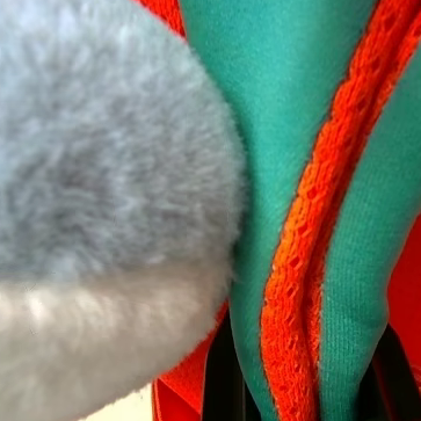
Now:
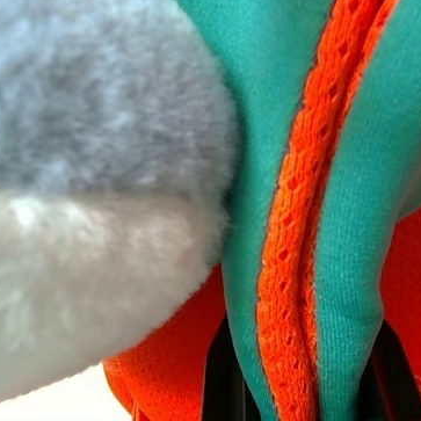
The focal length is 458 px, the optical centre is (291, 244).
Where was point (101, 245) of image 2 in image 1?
moved
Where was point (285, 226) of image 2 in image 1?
moved
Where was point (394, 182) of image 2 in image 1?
moved
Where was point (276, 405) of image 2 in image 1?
moved
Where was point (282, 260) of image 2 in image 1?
moved
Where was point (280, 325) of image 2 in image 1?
moved
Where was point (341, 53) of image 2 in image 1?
moved
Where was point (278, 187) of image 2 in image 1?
moved
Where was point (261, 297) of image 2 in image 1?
moved
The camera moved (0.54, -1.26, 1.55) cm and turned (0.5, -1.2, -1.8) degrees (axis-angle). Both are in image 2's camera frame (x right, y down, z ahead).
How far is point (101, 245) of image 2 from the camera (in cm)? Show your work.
In image 1: it moved, so can't triangulate
Depth: about 6.6 cm
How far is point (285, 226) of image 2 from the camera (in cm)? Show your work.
In image 1: it moved, so can't triangulate
Depth: about 7.3 cm
